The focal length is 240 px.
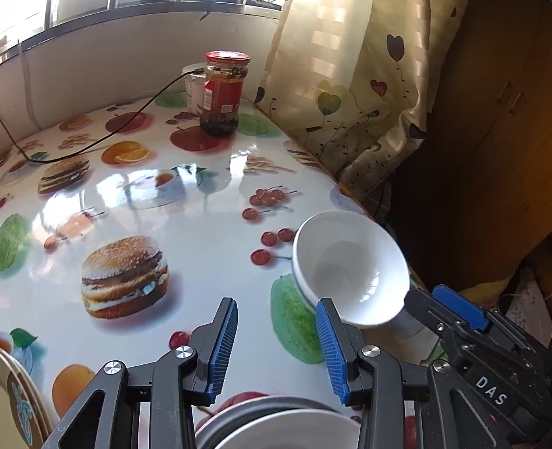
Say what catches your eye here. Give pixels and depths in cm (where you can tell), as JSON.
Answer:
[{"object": "white cup", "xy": [193, 89], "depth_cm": 36.8}, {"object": "red-lidded jar", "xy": [223, 93], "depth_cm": 31.9}, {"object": "black cable", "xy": [90, 146]}, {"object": "curtain", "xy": [356, 76]}, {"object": "grey plate", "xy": [221, 417], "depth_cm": 11.6}]

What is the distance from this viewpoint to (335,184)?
0.355m

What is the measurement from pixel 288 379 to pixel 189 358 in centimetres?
13.9

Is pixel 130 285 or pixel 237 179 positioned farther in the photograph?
pixel 237 179

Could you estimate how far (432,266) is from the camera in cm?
87.8

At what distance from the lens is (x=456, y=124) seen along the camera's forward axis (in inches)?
25.62

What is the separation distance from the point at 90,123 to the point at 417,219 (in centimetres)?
111.5

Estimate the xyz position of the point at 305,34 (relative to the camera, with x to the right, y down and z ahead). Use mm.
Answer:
(60, -388, 381)

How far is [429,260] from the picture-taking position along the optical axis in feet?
2.908

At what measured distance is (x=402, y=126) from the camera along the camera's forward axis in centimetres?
48.6

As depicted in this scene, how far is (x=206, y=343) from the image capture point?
80mm

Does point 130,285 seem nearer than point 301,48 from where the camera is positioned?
Yes

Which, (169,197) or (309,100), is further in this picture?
(309,100)

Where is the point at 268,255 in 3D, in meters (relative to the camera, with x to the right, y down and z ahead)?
(-0.008, 0.032, 0.249)

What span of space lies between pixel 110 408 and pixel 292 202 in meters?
0.284

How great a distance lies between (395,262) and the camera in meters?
0.213

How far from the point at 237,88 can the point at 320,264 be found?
282 mm

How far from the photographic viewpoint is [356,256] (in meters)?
0.230
